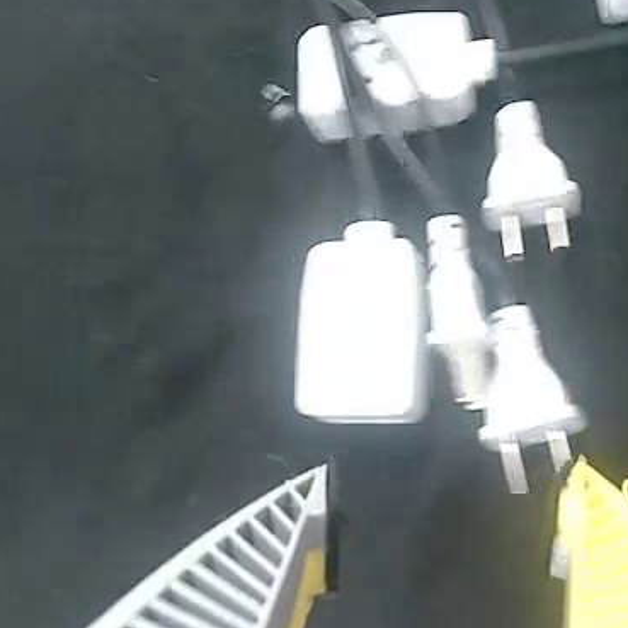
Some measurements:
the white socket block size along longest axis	0.054 m.
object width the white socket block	0.034 m.
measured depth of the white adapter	0.221 m.
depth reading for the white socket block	0.200 m.
